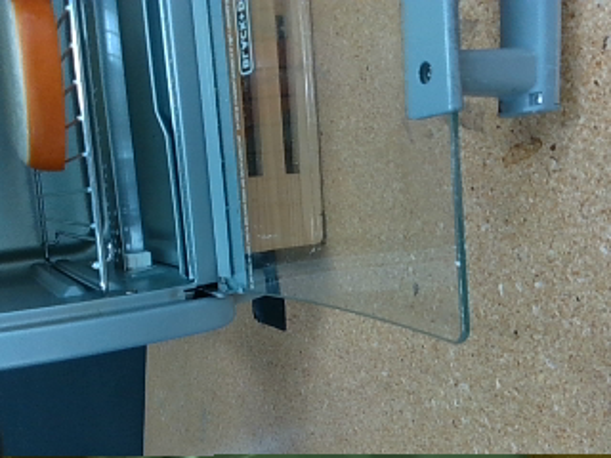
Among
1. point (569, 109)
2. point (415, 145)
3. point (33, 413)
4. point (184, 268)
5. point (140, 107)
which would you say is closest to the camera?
point (569, 109)

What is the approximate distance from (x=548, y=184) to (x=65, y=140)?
254 millimetres

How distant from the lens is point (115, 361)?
2.556 ft

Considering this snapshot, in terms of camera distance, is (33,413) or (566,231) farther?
(33,413)

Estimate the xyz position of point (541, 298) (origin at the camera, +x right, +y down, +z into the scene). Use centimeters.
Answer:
(8.9, 2.8, 23.2)

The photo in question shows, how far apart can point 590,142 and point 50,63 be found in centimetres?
26.1

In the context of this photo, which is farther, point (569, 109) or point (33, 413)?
point (33, 413)

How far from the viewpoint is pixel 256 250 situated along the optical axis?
0.323 meters

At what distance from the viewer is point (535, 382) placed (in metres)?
0.238

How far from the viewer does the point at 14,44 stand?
0.306 meters

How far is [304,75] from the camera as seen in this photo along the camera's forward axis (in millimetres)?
347

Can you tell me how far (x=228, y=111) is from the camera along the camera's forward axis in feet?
1.009

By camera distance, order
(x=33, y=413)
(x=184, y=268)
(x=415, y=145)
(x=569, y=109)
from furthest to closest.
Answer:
(x=33, y=413), (x=184, y=268), (x=415, y=145), (x=569, y=109)

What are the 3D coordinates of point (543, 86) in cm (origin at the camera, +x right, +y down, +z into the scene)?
(7.6, -4.7, 19.7)

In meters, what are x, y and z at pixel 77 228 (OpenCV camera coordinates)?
(-0.201, 0.000, 0.495)

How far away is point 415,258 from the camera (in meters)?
0.293

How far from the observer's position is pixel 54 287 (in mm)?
343

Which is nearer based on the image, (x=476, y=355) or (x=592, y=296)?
(x=592, y=296)

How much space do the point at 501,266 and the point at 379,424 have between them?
13.9 centimetres

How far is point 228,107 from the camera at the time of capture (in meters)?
0.307

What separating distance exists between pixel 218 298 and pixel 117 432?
59.6 centimetres

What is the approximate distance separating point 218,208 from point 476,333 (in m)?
0.148

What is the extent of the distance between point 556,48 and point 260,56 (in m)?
0.178
